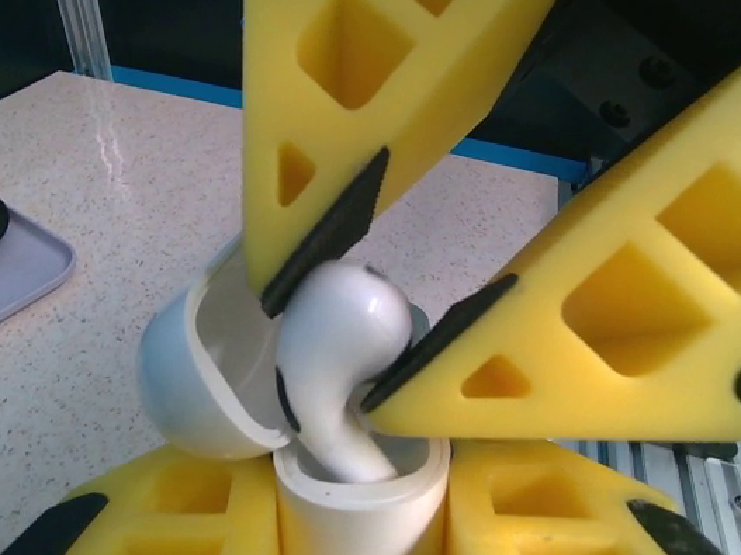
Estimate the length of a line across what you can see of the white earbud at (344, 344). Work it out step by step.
Actual size ≈ 2.3 cm
Endpoints: (330, 471), (353, 265)
Size in pixels = √((353 − 330)² + (471 − 265)²) = 207 px
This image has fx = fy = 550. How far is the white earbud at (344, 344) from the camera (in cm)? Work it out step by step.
Distance = focal length × actual size / size in pixels = 550 × 2.3 / 207 = 6.1 cm
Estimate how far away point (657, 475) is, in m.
0.356
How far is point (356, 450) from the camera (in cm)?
6.1
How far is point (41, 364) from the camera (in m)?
0.387
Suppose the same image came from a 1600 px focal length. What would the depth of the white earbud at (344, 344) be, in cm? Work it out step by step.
Distance = focal length × actual size / size in pixels = 1600 × 2.3 / 207 = 17.8 cm
